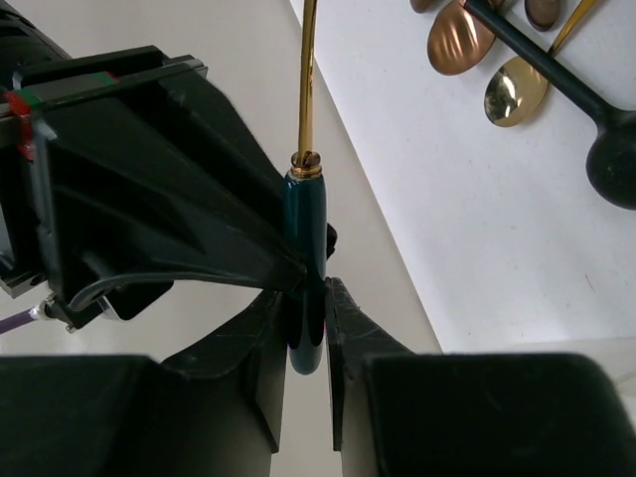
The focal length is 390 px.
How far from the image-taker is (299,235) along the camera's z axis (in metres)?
0.112

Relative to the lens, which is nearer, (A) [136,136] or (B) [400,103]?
(A) [136,136]

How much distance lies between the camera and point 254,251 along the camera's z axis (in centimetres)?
11.2

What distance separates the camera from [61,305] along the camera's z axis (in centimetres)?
19.9

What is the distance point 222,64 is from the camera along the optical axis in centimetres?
58.2

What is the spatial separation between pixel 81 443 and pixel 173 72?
0.133 meters

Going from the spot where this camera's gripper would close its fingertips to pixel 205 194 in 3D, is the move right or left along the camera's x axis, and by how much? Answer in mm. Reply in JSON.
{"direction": "left", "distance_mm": 27}

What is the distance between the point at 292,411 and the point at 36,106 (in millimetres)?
429

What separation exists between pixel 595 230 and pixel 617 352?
0.077m

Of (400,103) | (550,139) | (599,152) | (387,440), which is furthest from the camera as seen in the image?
(400,103)

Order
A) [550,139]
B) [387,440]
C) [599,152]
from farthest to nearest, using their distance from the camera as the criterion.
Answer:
1. [550,139]
2. [599,152]
3. [387,440]

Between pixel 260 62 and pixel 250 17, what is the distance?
0.087 m

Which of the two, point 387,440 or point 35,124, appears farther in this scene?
point 35,124

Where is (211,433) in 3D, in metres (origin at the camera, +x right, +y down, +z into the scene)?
(-0.015, 0.027, 0.054)

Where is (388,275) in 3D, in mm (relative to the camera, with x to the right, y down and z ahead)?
(91, 43, 525)

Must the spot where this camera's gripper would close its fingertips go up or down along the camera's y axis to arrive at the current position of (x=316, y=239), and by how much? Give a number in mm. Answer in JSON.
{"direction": "up", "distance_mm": 17}

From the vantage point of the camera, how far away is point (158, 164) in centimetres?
10.9

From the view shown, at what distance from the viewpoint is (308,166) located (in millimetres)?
102

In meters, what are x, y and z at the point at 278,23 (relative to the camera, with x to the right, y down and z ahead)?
(-0.068, -0.354, 0.619)

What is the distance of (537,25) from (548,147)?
71mm

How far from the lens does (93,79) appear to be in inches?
4.65

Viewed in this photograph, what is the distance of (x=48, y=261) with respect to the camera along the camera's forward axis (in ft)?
0.503

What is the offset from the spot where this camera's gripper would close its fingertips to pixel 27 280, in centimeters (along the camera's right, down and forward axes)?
(-11.4, -0.1, 0.8)

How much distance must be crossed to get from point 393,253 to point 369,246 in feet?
0.113

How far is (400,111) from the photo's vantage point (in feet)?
1.315

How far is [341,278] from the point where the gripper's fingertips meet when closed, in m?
0.368

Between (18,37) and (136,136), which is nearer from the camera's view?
(136,136)
